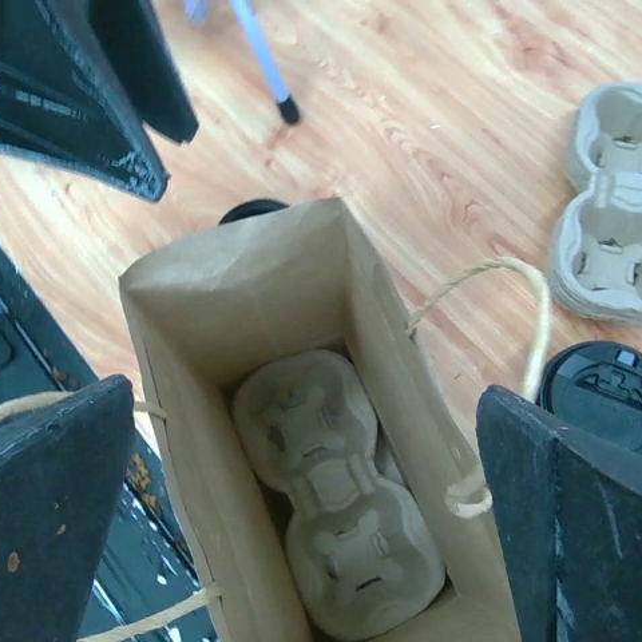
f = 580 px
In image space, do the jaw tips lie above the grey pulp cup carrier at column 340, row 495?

yes

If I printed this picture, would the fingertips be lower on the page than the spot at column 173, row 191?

yes

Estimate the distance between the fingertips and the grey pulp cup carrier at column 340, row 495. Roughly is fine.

317 mm

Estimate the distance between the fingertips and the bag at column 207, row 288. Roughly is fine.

147 mm

